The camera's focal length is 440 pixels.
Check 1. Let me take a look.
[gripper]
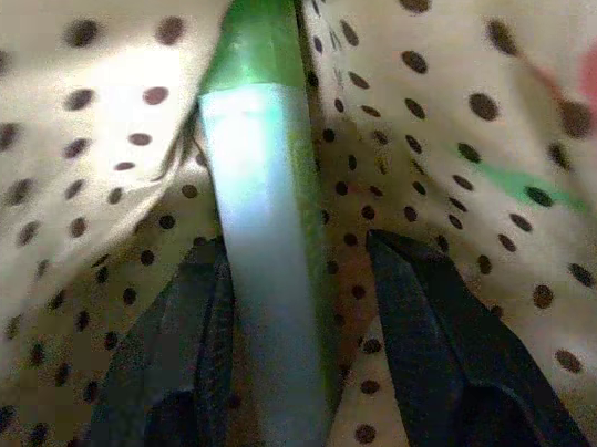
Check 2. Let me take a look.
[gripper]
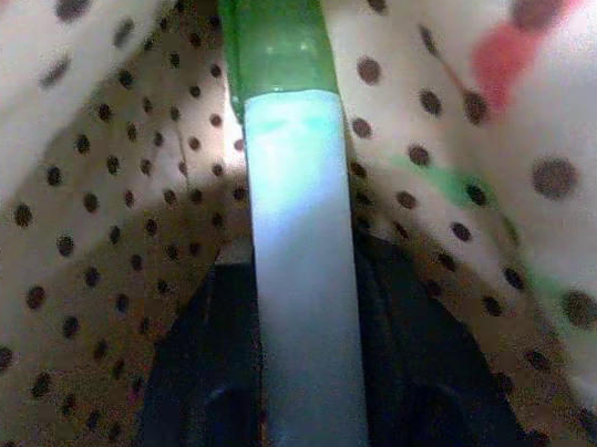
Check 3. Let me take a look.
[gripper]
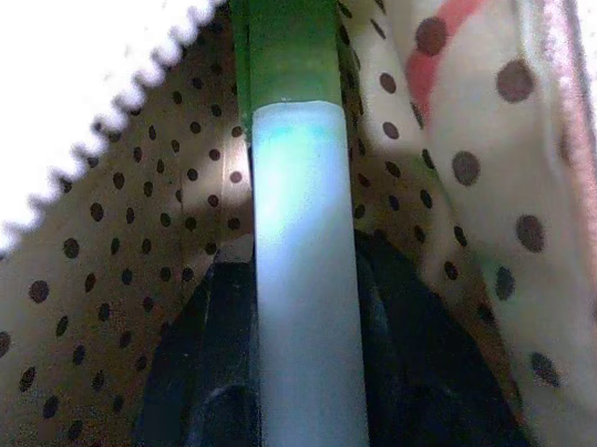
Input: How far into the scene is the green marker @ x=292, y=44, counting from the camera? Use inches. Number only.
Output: 3.1
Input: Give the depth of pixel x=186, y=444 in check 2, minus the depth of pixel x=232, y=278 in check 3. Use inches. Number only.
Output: -0.8
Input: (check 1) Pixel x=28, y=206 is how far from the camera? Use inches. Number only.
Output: 2.7
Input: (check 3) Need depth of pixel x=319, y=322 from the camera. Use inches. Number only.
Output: 2.7
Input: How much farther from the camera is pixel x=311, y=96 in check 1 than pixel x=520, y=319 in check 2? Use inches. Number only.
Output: 0.9
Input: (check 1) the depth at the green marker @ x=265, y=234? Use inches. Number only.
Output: 3.3
